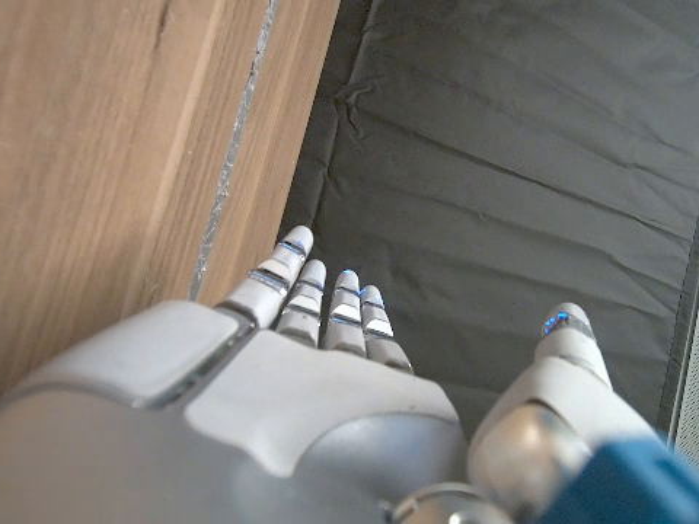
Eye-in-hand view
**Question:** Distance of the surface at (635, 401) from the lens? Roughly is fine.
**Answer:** 554 millimetres

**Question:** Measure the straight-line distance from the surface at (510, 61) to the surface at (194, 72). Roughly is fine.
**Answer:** 588 millimetres

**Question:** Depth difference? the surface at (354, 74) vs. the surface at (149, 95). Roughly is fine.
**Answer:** 390 millimetres

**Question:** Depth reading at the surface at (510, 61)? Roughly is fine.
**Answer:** 582 millimetres

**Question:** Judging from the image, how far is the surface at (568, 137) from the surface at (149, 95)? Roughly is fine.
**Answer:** 670 millimetres

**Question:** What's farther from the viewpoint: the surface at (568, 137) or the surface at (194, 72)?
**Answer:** the surface at (568, 137)

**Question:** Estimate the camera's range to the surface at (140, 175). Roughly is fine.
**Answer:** 197 millimetres

